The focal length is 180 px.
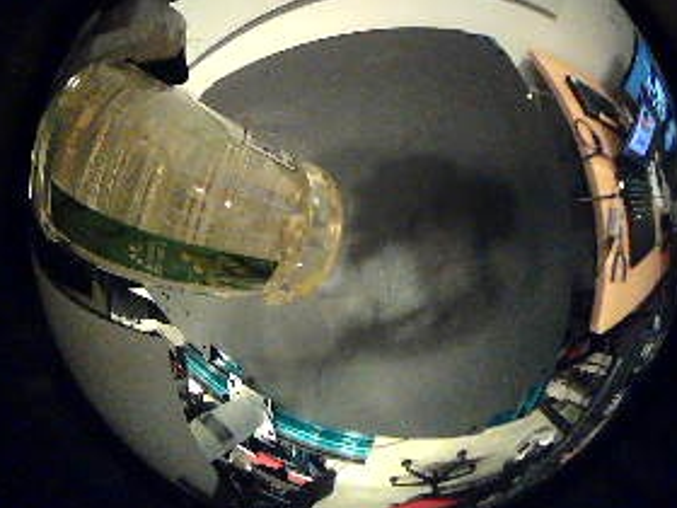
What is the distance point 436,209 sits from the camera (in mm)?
215

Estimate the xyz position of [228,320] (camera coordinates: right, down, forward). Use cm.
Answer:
(-19.2, 12.7, 30.5)

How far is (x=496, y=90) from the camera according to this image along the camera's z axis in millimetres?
173

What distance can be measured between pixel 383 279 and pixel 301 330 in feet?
0.445

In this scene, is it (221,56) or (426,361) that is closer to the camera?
(426,361)

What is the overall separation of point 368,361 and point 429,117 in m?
0.372

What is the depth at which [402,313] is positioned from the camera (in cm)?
22.4

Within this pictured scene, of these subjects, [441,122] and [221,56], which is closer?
[441,122]

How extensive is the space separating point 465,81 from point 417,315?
0.418m

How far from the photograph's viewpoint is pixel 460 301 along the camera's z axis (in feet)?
0.659

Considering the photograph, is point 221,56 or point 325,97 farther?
point 221,56

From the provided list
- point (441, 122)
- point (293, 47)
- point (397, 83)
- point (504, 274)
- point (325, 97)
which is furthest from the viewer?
point (293, 47)

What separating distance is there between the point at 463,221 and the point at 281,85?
20.46 inches

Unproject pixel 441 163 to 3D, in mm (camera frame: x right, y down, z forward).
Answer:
(146, -121, 214)

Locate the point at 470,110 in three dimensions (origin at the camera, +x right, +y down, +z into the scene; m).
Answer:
(0.222, -0.224, 0.195)

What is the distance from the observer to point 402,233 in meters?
0.229

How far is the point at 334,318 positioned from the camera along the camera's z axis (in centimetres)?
24.9

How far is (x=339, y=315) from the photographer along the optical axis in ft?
0.813

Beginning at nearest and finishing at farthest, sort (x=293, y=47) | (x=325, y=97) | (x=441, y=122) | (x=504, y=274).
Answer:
(x=504, y=274) < (x=441, y=122) < (x=325, y=97) < (x=293, y=47)

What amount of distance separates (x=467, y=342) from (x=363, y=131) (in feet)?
1.126

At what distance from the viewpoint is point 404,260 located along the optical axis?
0.227 metres

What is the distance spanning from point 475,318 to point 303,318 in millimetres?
222

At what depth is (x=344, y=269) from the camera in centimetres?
25.0
